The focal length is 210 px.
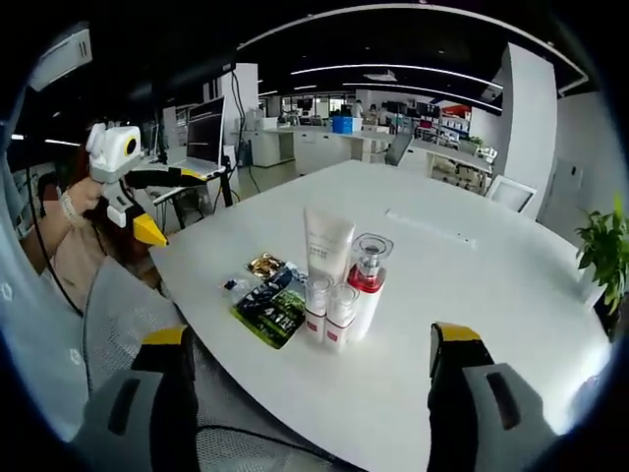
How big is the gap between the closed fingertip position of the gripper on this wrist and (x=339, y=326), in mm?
98

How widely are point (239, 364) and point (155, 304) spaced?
0.612 feet

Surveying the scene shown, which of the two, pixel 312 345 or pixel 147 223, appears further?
pixel 312 345

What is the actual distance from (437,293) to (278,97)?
19.755ft

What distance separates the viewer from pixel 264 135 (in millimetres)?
3251

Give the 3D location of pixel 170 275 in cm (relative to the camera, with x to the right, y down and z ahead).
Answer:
(-31.8, 9.0, 38.0)

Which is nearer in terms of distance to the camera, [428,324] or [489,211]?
[428,324]

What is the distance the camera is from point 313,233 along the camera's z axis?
0.733ft

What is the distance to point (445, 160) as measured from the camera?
3.36 meters

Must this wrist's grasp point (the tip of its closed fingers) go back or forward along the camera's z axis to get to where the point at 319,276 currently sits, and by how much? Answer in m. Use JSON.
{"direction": "forward", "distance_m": 0.099}

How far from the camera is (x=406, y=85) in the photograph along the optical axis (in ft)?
13.27

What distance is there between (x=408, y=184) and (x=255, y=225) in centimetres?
69.9

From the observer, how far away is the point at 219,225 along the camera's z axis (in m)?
0.56

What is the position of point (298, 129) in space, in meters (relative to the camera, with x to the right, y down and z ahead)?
(-0.230, -1.744, 3.076)

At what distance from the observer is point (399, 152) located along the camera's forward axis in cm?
183.1

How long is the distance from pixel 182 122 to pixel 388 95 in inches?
210.09

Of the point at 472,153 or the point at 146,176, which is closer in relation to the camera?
the point at 146,176

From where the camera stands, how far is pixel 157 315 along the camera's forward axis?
0.26 metres

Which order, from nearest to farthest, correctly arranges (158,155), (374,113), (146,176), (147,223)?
(147,223)
(146,176)
(158,155)
(374,113)

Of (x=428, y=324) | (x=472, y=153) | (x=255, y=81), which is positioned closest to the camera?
(x=428, y=324)

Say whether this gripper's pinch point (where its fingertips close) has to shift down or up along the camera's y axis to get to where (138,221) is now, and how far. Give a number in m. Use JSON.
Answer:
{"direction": "up", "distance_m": 0.071}

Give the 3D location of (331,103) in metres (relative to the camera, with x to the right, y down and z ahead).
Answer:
(0.528, -3.601, 4.815)

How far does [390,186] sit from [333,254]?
2.363 ft

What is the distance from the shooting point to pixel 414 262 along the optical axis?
1.368ft

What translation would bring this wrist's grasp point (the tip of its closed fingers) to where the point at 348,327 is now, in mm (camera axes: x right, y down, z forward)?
(30, 49, 89)

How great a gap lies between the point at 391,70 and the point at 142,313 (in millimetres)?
6092

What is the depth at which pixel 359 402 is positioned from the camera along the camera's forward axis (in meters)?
0.19
